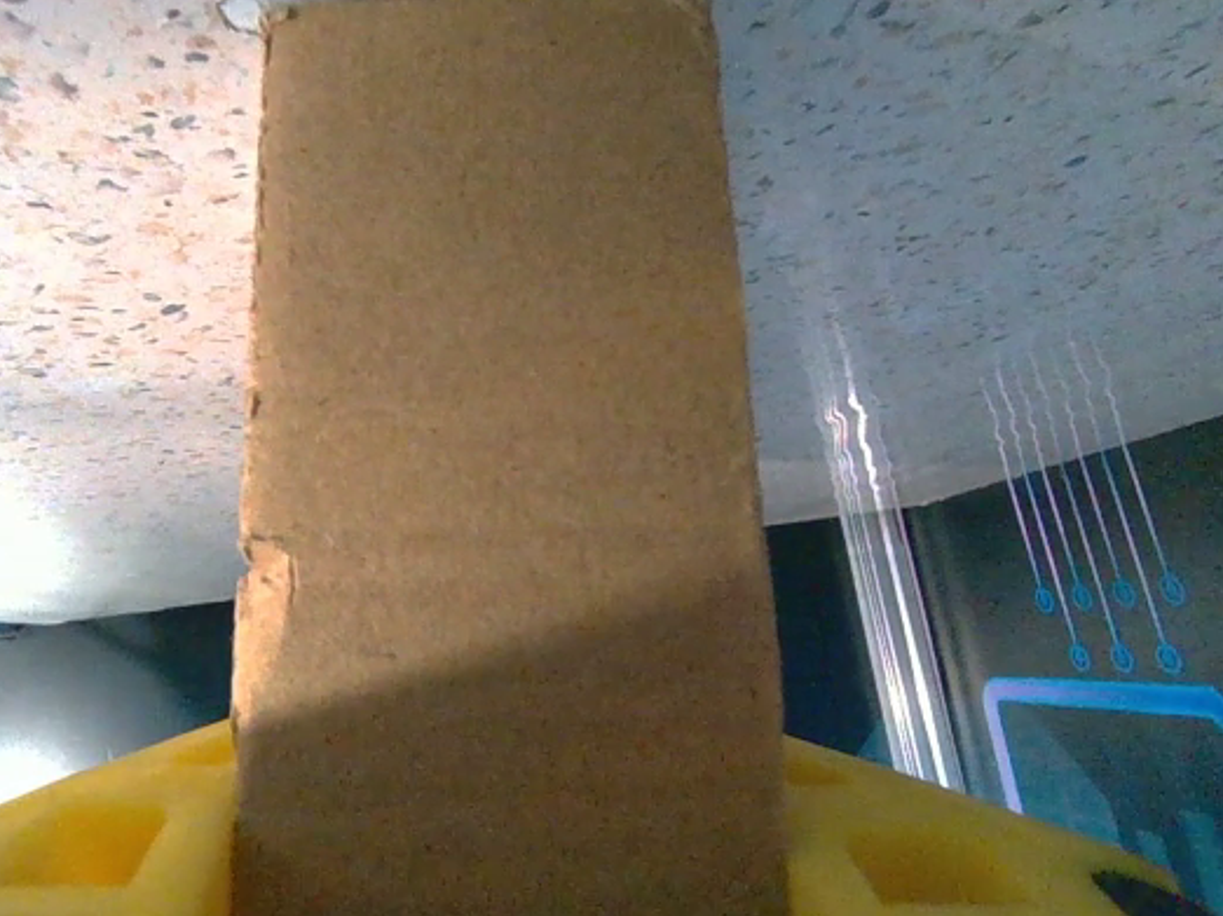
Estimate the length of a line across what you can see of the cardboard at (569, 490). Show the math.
Actual span ~ 3.9 cm
Edges: (244, 490), (755, 490)
Span in the image = 755 - 244 = 511 px
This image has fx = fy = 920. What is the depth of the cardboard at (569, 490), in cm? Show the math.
Distance = focal length * actual span / span in the image = 920 * 3.9 / 511 = 7.0 cm
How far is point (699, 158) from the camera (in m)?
0.073
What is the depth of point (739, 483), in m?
0.068
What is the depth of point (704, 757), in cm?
6.4
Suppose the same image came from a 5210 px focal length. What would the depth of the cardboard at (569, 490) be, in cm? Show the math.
Distance = focal length * actual span / span in the image = 5210 * 3.9 / 511 = 39.8 cm
